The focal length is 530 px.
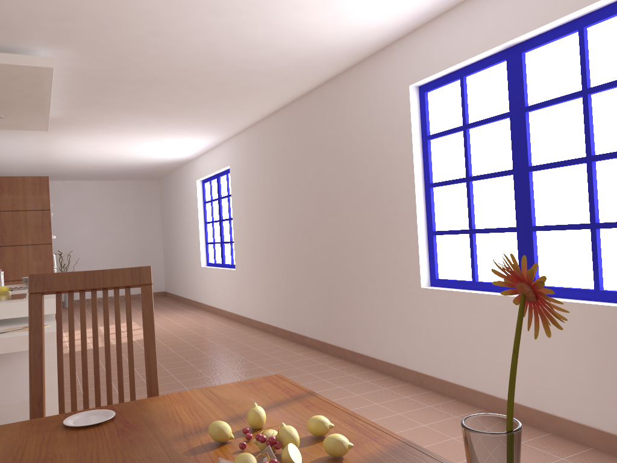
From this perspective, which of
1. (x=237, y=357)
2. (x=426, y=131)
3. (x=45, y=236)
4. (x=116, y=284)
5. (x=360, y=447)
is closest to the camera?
(x=360, y=447)

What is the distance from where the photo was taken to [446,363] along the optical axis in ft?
11.7

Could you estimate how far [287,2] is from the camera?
3.14 m

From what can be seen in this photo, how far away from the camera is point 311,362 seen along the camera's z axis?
475cm

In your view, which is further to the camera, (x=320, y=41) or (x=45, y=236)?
(x=45, y=236)

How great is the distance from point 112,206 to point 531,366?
9.80 meters

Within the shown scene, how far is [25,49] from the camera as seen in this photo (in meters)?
3.64

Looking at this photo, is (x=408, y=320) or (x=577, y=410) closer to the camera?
(x=577, y=410)

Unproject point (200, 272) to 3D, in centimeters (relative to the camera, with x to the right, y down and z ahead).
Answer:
(-181, 69, 893)

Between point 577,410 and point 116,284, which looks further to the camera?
point 577,410

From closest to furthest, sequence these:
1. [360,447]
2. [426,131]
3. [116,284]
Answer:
1. [360,447]
2. [116,284]
3. [426,131]

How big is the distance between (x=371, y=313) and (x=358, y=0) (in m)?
2.37

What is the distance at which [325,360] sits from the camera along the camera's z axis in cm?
476

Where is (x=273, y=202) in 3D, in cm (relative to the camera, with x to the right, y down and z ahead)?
(-39, -32, 604)

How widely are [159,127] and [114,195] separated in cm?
534

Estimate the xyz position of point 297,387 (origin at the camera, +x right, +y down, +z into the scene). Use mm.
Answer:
(-27, 398, 1359)

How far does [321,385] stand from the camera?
157 inches

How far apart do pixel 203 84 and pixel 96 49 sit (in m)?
1.13

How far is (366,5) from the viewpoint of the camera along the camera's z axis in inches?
128

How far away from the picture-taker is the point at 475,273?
3425 mm

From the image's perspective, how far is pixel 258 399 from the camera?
128 cm

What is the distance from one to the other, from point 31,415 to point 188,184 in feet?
26.6

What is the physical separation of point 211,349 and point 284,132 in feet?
7.87
